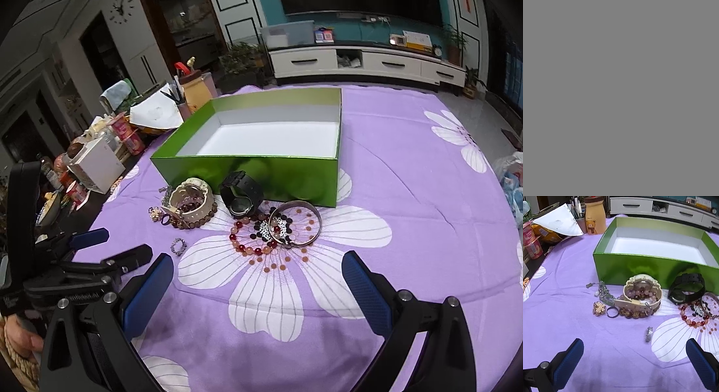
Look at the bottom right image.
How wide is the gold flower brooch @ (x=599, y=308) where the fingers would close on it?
approx. 21 millimeters

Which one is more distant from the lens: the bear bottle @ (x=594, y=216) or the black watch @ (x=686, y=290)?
the bear bottle

